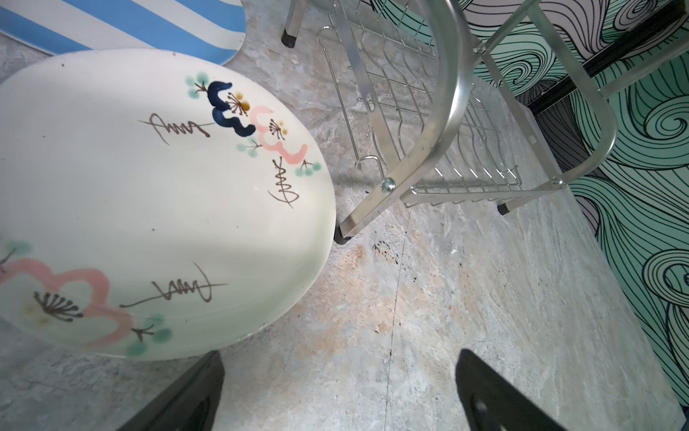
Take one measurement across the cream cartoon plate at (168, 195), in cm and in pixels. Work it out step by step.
True size ≈ 19.3 cm
Edges: (167, 51), (167, 358)
Apparent size = 358 - 51 = 307 px
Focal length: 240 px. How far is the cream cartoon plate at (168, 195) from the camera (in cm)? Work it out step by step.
Depth = focal length · true size / apparent size = 240 · 19.3 / 307 = 15.1 cm
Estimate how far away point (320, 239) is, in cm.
18.8
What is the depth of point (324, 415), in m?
0.162
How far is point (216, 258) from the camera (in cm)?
15.8
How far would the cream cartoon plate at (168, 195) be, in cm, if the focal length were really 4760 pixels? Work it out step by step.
Depth = focal length · true size / apparent size = 4760 · 19.3 / 307 = 299.2 cm
